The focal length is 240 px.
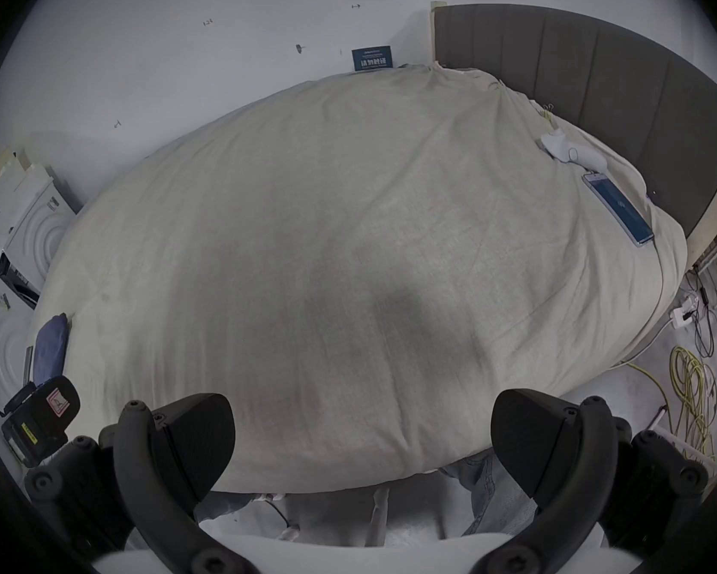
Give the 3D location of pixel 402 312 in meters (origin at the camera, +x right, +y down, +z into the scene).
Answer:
(0.039, 0.023, 0.210)

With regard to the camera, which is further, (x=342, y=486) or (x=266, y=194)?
(x=266, y=194)

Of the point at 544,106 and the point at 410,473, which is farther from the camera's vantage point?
the point at 544,106

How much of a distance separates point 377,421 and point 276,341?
112mm

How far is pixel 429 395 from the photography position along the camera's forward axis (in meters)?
0.174

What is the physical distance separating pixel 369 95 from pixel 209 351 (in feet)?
2.150

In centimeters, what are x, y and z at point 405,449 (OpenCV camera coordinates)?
(3.5, 12.7, 16.1)

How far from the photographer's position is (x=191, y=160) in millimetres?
489

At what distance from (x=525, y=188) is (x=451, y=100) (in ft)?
1.096

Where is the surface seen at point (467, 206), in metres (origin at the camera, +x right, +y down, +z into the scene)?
(0.128, -0.093, 0.258)

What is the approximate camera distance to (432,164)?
0.997ft

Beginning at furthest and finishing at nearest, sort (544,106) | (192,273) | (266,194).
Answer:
(544,106), (266,194), (192,273)

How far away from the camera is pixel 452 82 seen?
0.502 metres

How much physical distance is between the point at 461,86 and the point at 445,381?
730 millimetres

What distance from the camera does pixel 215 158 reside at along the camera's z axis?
17.60 inches

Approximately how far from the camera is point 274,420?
17.6 centimetres

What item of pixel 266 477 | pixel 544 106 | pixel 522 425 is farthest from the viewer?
pixel 544 106

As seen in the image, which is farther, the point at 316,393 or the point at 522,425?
the point at 316,393

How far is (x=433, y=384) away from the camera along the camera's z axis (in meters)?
0.177

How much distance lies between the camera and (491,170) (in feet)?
0.929

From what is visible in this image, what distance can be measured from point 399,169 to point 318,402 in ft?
0.980

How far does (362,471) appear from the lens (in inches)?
6.26

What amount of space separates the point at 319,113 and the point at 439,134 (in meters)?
0.310
